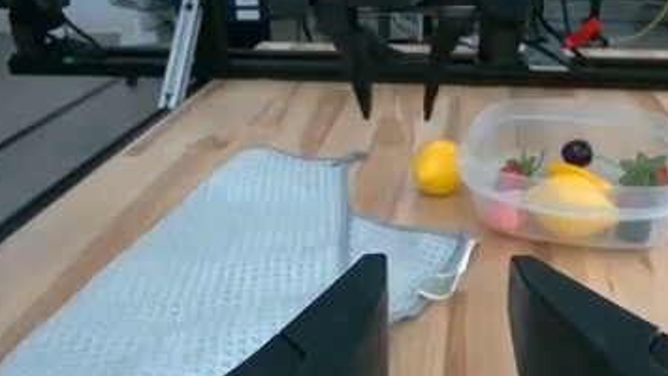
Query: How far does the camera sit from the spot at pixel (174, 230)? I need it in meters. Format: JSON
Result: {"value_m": 0.441}
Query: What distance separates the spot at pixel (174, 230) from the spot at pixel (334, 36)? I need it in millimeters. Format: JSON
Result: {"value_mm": 176}
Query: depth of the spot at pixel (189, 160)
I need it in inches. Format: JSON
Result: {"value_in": 22.3}
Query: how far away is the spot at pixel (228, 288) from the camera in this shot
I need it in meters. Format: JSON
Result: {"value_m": 0.375}
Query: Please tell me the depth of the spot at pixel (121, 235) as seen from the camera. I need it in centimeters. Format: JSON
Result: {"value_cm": 45.2}
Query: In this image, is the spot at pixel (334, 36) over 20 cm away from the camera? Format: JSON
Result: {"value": true}
